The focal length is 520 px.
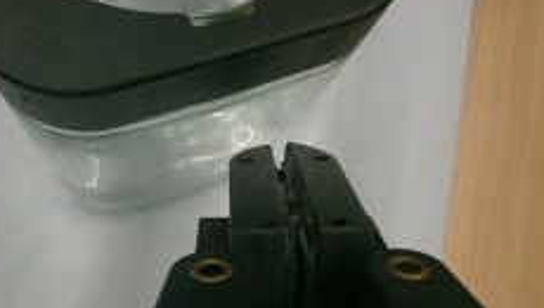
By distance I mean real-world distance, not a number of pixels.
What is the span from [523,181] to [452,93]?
0.041 m

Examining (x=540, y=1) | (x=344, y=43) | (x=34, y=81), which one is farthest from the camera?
(x=540, y=1)

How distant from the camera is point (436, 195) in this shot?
17.2 centimetres

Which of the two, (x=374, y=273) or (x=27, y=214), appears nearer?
(x=374, y=273)

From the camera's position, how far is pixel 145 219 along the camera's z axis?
0.147 meters

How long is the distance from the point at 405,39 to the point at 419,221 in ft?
0.216

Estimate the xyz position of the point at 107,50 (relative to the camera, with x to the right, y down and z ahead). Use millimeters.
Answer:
(-23, -14, 71)

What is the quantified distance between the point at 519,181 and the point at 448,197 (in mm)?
34

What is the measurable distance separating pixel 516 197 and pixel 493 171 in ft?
0.040

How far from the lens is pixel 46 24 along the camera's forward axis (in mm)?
71

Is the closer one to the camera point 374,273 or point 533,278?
point 374,273

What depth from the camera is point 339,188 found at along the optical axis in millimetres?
94

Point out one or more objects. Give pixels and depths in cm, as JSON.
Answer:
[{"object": "black square collar", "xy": [131, 43], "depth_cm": 7.2}]

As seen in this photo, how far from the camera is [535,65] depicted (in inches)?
8.17

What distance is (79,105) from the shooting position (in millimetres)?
71

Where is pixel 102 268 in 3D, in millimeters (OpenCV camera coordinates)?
(-48, 32, 140)

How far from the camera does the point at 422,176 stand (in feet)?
0.567

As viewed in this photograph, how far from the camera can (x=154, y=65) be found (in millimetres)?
72
